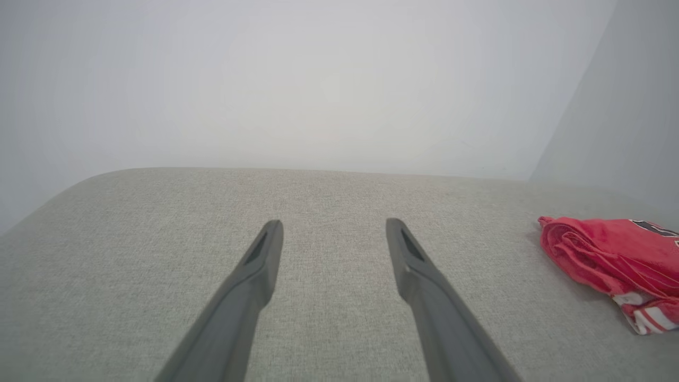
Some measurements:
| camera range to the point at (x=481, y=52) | 21.4in |
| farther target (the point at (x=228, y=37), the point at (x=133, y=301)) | The point at (x=228, y=37) |
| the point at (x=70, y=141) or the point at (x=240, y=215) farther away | The point at (x=70, y=141) |
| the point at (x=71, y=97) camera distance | 19.2in |
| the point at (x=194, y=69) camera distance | 19.6in |
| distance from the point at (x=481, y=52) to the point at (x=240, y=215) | 23.4in |
